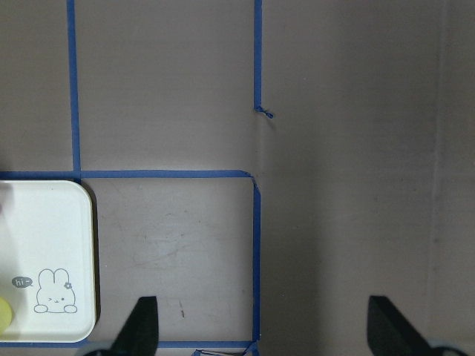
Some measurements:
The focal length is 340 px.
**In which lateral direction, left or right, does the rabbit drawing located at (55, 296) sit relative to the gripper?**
left

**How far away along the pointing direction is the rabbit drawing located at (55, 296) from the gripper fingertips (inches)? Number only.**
11.8

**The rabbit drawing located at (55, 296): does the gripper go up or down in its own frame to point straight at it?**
down

